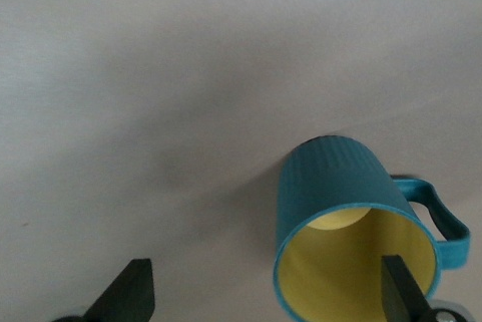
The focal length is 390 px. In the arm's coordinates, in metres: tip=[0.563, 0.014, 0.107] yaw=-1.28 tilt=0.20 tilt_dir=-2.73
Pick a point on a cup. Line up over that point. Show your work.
Cup: at (327, 189)
Going straight down, the gripper lands at: (274, 154)
Error right in the picture ≈ 0.030 m
Error up in the picture ≈ 0.009 m (measured parallel to the ground, though from here the point appears below the landing spot)
Picture right, in the arm's axes = (cos(yaw), sin(yaw)) = (cos(-1.28), sin(-1.28)) = (0.287, -0.958)
Picture up, in the arm's axes = (-sin(yaw), cos(yaw)) = (0.958, 0.287)
Move = error right × picture right + error up × picture up = 0.030 × (0.287, -0.958) + 0.009 × (0.958, 0.287) = (0.017, -0.026) m
Target = tip + move = (0.563, 0.014) + (0.017, -0.026) = (0.580, -0.012) m
Length of the move = √(0.017² + (-0.026)²) = 0.031 m
Lined up before the move (within 0.02 m)? 0.031 ≥ 0.02, so no
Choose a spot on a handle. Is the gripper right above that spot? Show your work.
Handle: at (416, 190)
Going straight down, the gripper lands at: (274, 154)
Error right in the picture ≈ 0.104 m
Error up in the picture ≈ -0.030 m
Picture right, in the arm's axes = (cos(yaw), sin(yaw)) = (cos(-1.28), sin(-1.28)) = (0.287, -0.958)
Picture up, in the arm's axes = (-sin(yaw), cos(yaw)) = (0.958, 0.287)
Move = error right × picture right + error up × picture up = 0.104 × (0.287, -0.958) + (-0.030) × (0.958, 0.287) = (0.001, -0.108) m
Target = tip + move = (0.563, 0.014) + (0.001, -0.108) = (0.564, -0.094) m
Length of the move = √(0.001² + (-0.108)²) = 0.108 m
Lined up (within 0.02 m)? 0.108 ≥ 0.02, so no
